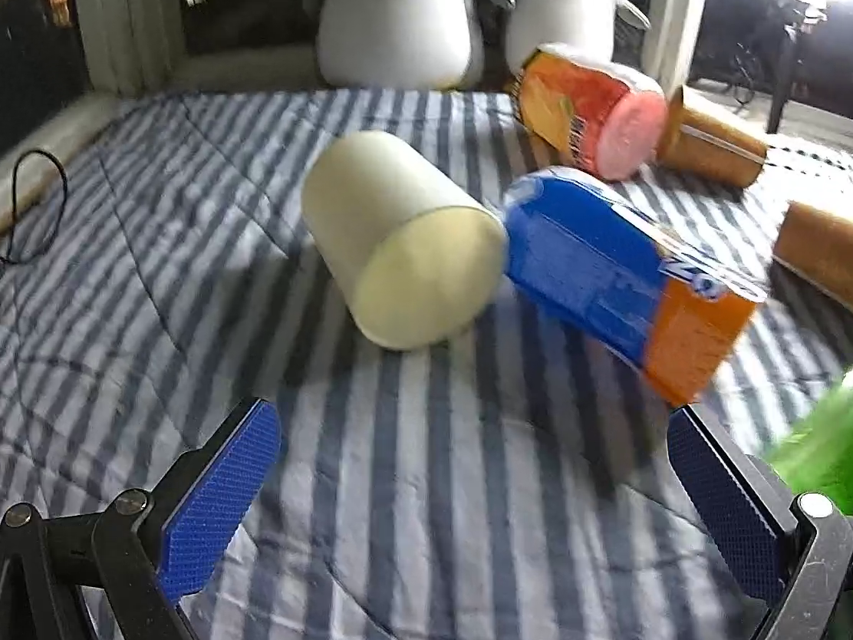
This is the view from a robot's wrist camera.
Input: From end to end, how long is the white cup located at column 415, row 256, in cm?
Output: Somewhere around 10.7cm.
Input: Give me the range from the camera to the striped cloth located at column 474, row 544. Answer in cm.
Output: About 14.6cm.
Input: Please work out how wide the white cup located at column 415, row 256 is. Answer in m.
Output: Close to 0.066m.
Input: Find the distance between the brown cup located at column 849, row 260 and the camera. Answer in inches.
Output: About 8.6in.
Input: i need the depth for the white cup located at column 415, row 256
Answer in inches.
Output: The white cup located at column 415, row 256 sits about 7.2in away.
